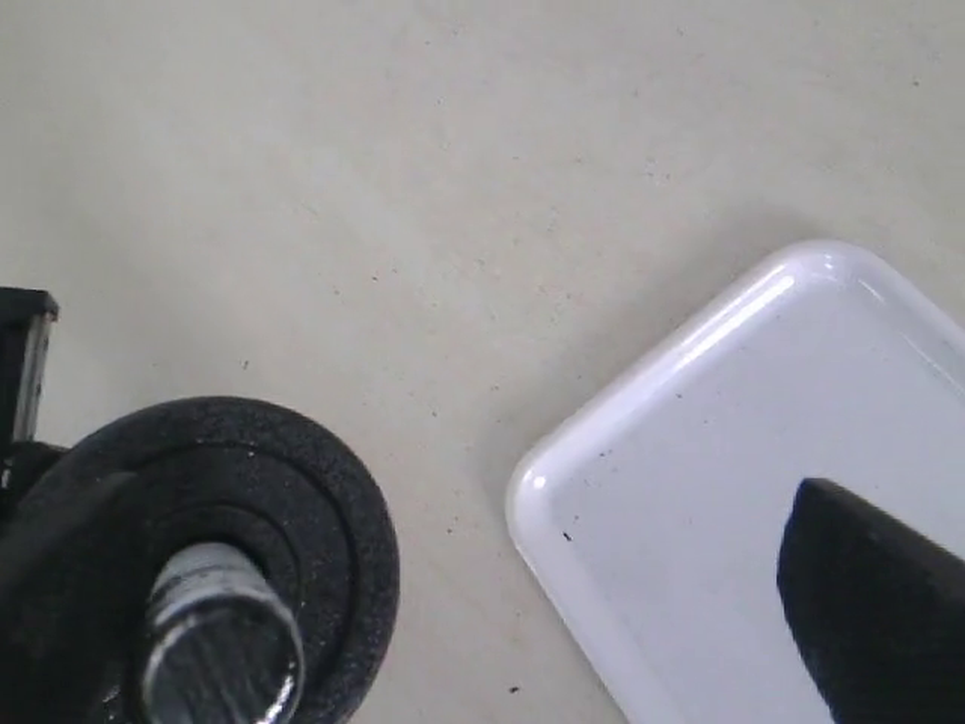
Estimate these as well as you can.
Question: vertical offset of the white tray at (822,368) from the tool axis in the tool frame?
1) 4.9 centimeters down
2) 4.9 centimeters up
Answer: 1) 4.9 centimeters down

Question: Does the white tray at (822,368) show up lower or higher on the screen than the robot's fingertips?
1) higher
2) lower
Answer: 1) higher

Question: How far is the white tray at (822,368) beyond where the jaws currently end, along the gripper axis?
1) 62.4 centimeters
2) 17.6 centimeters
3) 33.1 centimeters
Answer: 2) 17.6 centimeters

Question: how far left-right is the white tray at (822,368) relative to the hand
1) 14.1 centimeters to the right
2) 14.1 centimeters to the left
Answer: 1) 14.1 centimeters to the right

